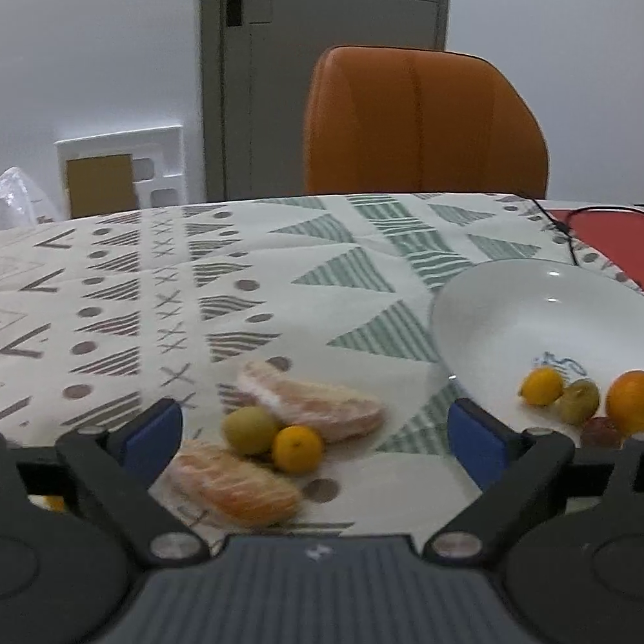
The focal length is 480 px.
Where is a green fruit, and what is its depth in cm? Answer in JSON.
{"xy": [250, 429], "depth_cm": 23.8}
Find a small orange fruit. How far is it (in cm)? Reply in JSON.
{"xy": [298, 448], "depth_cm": 22.8}
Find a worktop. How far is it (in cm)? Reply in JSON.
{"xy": [0, 326], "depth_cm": 31.6}
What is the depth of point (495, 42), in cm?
132.4
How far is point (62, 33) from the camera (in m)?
1.283
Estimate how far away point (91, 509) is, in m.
0.072
